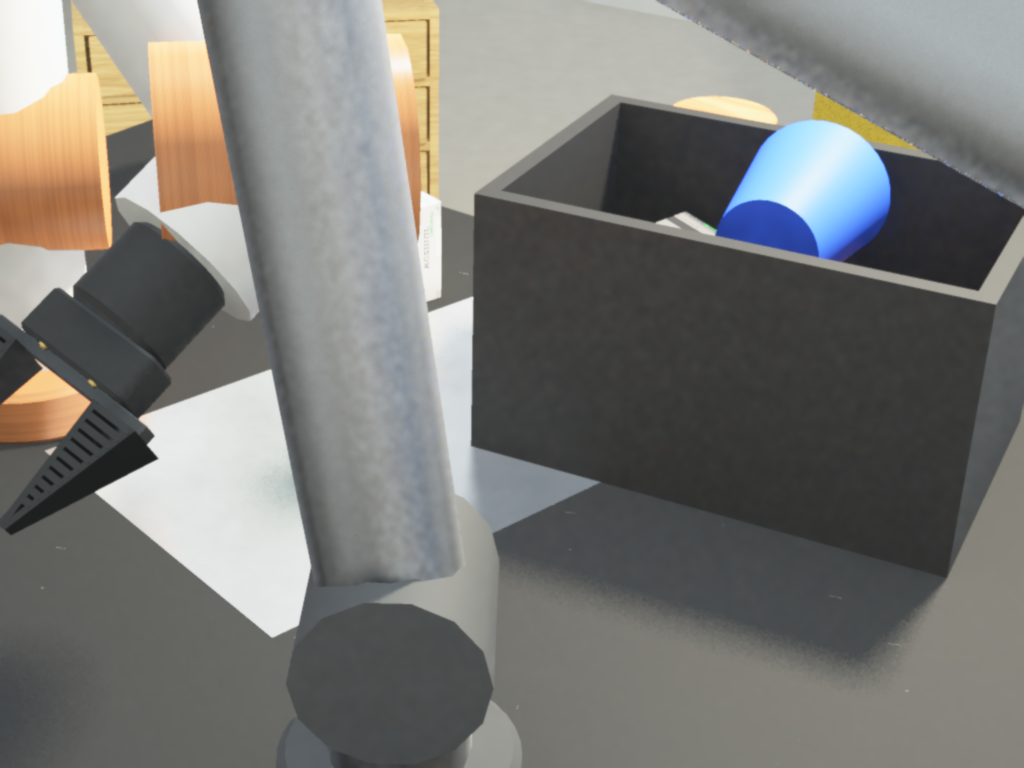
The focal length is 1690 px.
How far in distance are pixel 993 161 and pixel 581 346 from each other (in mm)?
535

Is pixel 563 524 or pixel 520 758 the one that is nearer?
pixel 520 758

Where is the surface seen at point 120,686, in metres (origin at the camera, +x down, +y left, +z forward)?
(0.151, 0.196, 0.843)

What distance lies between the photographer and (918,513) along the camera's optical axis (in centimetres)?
93.3

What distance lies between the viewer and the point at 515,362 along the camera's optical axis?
3.322 ft

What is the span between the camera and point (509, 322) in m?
1.002

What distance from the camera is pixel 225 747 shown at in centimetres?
80.6

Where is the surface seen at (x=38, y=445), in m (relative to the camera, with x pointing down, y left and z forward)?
(0.038, 0.293, 1.045)

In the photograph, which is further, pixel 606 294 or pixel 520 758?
pixel 606 294

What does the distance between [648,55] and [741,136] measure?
3.683m

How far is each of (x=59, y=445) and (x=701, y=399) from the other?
0.382 m

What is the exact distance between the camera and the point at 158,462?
3.379ft

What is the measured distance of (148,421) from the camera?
1073 millimetres

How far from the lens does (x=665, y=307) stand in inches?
37.38

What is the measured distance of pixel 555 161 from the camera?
41.05 inches

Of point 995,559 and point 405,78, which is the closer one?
point 405,78

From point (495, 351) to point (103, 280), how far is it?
12.43 inches
